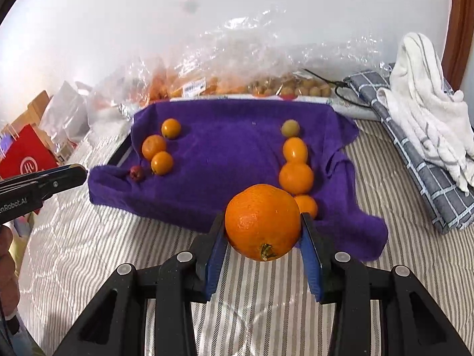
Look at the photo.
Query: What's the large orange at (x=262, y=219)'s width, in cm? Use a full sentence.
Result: The width of the large orange at (x=262, y=219) is 4.0 centimeters.
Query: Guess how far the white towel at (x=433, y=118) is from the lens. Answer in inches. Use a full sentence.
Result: The white towel at (x=433, y=118) appears at a camera distance of 8.1 inches.
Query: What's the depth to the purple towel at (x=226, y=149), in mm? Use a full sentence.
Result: The range from the camera to the purple towel at (x=226, y=149) is 290 millimeters.
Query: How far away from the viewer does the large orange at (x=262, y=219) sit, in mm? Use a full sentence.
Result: The camera is separated from the large orange at (x=262, y=219) by 99 millimeters.
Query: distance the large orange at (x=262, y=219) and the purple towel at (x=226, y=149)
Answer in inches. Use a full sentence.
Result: A string stretched from the large orange at (x=262, y=219) to the purple towel at (x=226, y=149) would measure 8.0 inches.
